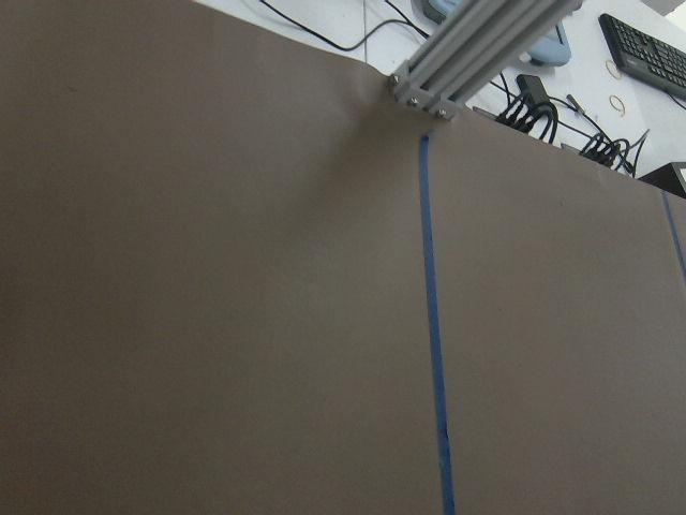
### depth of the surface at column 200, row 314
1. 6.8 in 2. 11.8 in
2

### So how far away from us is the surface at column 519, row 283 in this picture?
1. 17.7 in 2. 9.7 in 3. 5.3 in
1

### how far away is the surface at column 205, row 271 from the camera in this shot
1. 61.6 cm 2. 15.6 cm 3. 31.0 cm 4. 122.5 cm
3

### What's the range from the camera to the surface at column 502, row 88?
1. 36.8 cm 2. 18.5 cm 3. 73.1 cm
3

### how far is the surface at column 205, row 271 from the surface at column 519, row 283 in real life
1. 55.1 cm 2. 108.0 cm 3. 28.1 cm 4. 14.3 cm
3

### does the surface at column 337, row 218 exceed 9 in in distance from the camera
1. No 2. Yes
2

